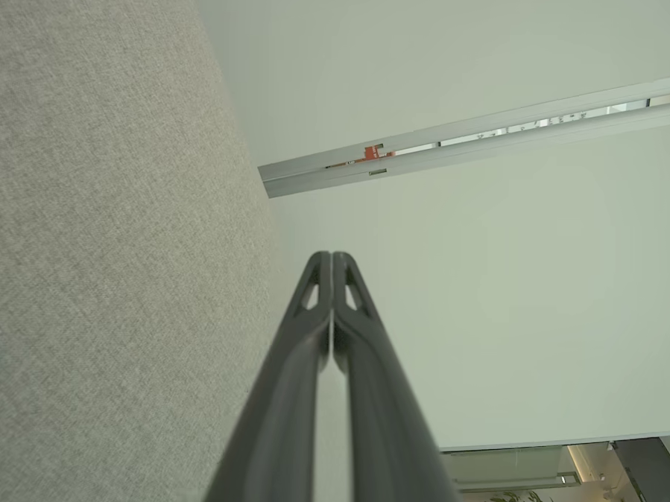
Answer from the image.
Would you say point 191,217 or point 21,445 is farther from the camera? Point 191,217
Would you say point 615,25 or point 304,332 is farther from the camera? Point 615,25
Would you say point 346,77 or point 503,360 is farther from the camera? Point 503,360
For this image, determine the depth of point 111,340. Around 0.166 m
